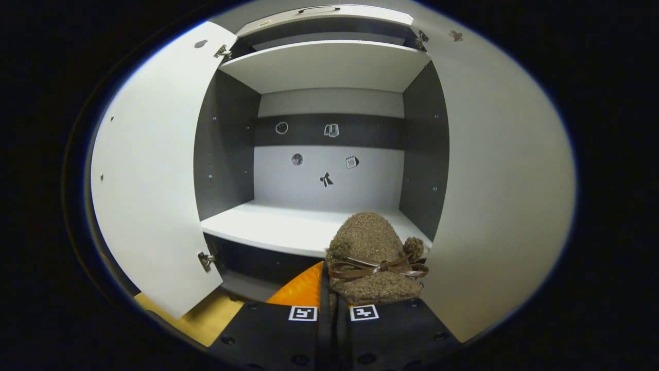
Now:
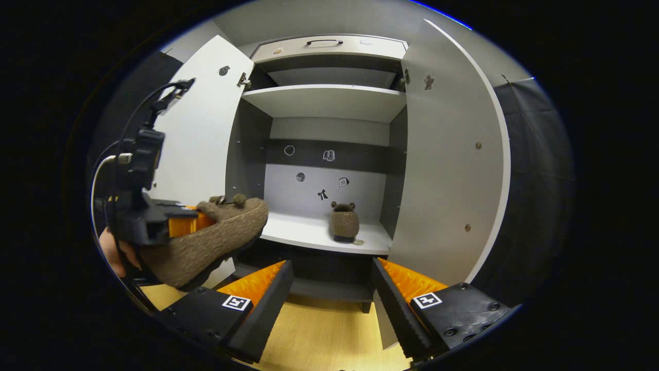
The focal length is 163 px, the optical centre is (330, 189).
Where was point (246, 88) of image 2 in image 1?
[225, 59]
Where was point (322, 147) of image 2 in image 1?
[322, 121]
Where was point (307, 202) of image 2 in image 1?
[307, 190]
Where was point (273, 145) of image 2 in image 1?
[262, 123]
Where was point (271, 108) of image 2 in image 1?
[257, 81]
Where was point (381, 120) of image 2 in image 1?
[393, 89]
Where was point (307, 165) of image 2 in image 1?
[305, 144]
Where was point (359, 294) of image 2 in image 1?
hidden
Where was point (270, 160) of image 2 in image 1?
[259, 142]
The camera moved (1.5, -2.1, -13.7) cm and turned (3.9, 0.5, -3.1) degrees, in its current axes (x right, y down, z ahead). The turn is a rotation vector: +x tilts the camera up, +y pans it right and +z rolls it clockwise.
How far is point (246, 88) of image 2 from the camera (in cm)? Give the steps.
Match in image 1: (225, 59)
Lens distortion: too large to triangulate
Depth ~ 38.3 cm
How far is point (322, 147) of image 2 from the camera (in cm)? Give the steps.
Match in image 1: (322, 121)
Lens distortion: too large to triangulate
Depth ~ 62.6 cm
